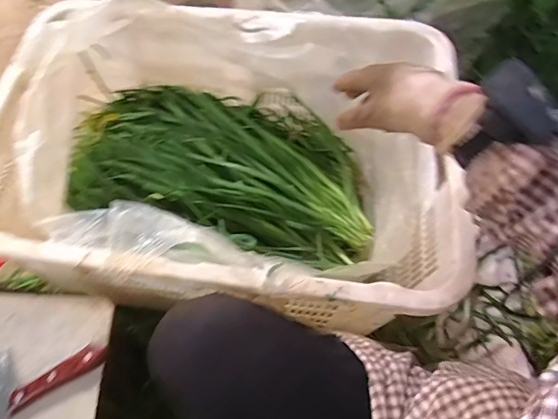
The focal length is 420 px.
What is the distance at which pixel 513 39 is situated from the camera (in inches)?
39.72

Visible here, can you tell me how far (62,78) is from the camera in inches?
22.88

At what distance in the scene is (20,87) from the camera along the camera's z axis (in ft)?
1.96

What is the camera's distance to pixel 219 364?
451 millimetres

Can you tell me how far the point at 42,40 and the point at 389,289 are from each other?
0.61m

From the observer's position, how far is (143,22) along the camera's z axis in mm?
681

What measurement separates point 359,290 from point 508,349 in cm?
50.0

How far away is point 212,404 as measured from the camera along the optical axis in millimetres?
435

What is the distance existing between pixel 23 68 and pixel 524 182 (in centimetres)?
65.4

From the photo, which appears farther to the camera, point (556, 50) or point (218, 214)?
point (556, 50)

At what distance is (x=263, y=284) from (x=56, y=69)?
0.41 metres

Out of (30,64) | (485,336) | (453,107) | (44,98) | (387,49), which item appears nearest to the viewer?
(453,107)

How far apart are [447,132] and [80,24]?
0.51 meters

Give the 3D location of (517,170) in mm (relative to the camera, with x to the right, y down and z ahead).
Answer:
(194, -31, 376)

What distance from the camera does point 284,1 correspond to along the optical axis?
924 mm

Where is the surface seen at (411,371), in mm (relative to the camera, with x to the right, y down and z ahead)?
(139, 174, 465)

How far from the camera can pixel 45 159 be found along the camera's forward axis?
55.6cm

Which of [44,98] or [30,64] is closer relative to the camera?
[44,98]

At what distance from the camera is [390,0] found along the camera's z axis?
87.7 cm

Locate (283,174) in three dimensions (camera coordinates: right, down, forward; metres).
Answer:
(0.005, -0.062, 0.765)

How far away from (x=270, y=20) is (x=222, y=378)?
549 mm

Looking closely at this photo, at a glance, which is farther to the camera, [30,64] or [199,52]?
[199,52]

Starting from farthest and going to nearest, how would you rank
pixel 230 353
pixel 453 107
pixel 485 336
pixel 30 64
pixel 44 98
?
pixel 485 336, pixel 30 64, pixel 44 98, pixel 230 353, pixel 453 107
